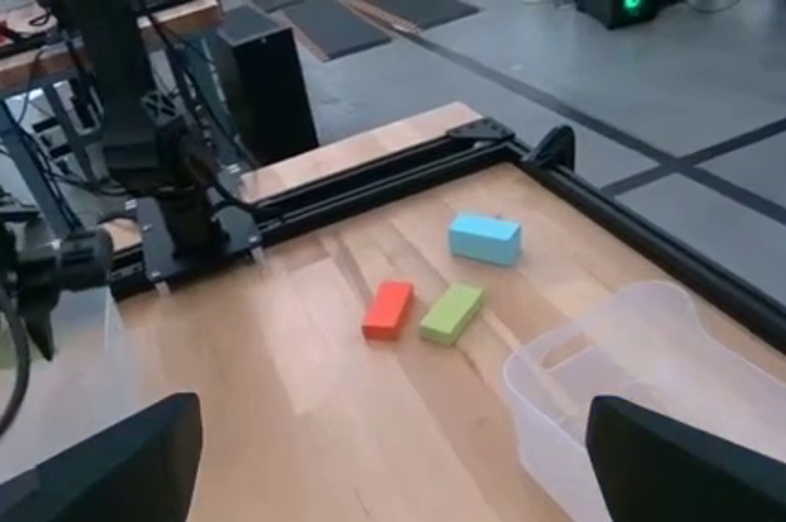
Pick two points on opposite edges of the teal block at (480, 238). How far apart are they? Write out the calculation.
True size: about 6.6 cm
Opposite edges: (449, 232), (520, 246)
Size in pixels = sqrt((520 - 449)^2 + (246 - 232)^2) = 72 px
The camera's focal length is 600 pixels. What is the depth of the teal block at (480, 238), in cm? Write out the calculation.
Distance from the camera = focal length * true size / size in pixels = 600 * 6.6 / 72 = 55.0 cm
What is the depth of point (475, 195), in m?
0.645
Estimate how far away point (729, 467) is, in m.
0.077
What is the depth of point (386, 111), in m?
2.862
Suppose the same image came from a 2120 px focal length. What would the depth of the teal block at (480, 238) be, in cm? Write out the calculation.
Distance from the camera = focal length * true size / size in pixels = 2120 * 6.6 / 72 = 194.3 cm
